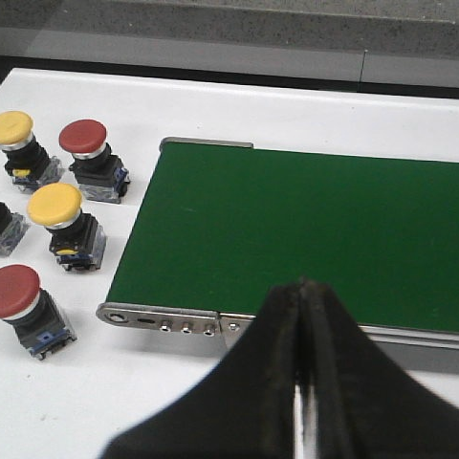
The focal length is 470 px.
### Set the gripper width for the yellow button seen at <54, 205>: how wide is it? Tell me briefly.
Best guess: 1.4 in.

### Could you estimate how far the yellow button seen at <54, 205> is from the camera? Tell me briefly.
About 13.7 in.

